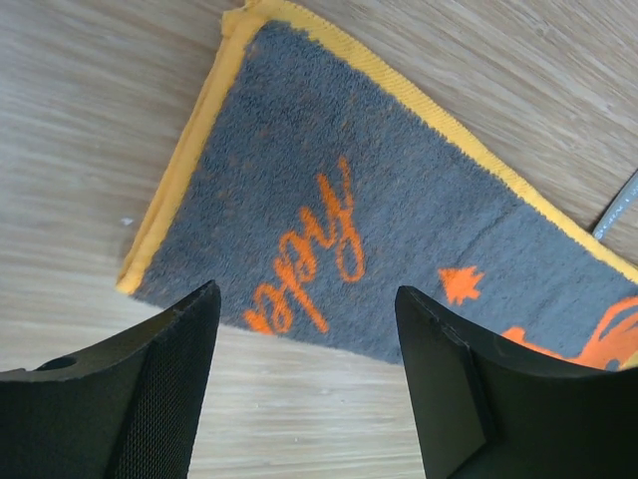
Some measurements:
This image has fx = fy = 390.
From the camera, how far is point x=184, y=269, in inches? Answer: 6 inches from the camera.
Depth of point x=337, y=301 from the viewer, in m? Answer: The camera is 0.20 meters from point x=337, y=301.
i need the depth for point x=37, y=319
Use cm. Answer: 16 centimeters, roughly.
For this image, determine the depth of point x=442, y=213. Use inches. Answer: The camera is 8 inches from point x=442, y=213.
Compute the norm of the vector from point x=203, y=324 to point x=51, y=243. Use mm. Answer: Roughly 75 millimeters.
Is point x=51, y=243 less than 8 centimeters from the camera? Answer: no
